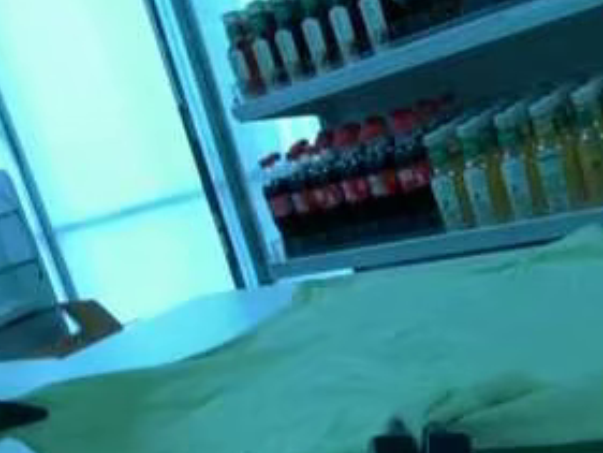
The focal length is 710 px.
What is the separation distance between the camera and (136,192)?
2507mm

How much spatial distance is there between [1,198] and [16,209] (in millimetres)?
154

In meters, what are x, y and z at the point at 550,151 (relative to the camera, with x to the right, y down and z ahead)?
(0.349, -0.106, 0.971)

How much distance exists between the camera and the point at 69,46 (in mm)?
2439

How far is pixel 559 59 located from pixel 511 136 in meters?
0.16

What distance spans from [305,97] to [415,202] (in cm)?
25.4

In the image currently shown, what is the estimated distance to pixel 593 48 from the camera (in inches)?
41.06

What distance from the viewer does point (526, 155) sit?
1007mm

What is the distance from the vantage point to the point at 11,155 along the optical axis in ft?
8.93

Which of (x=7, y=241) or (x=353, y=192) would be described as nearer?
(x=353, y=192)

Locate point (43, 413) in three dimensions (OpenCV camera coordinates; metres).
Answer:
(-0.187, 0.138, 0.541)

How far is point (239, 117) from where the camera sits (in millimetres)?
1339

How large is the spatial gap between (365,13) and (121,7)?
53.72 inches

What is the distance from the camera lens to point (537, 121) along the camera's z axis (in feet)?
3.23

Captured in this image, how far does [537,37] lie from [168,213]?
1.59 m

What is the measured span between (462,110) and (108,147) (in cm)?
161.1

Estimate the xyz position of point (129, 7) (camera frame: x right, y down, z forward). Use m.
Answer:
(-0.498, -0.645, 2.276)

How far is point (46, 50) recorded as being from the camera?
2495 millimetres

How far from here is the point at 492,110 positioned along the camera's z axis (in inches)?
41.37
